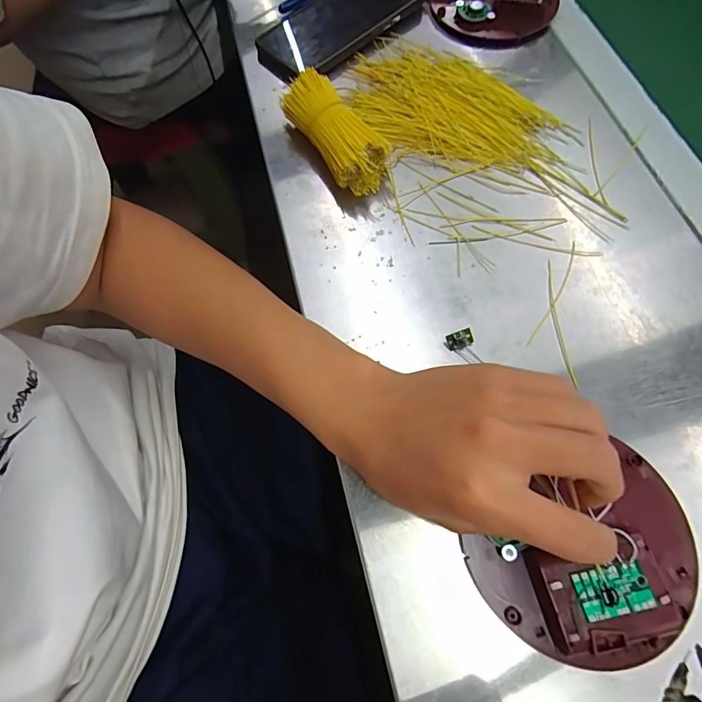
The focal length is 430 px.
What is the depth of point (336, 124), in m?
0.33
